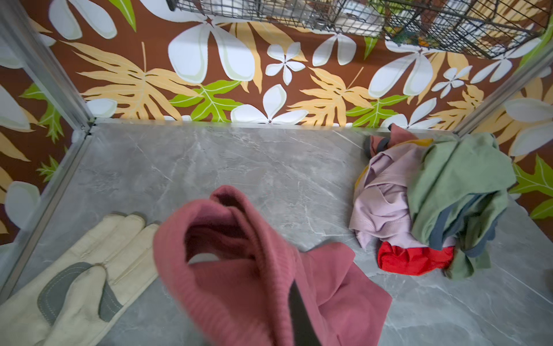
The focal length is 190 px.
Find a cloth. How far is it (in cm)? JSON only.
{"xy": [415, 261], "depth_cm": 38.9}
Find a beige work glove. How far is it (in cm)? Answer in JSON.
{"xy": [68, 306], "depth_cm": 26.2}
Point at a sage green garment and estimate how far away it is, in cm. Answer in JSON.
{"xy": [465, 168], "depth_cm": 33.8}
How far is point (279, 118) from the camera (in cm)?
58.8
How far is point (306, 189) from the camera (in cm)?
46.0
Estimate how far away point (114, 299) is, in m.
0.28
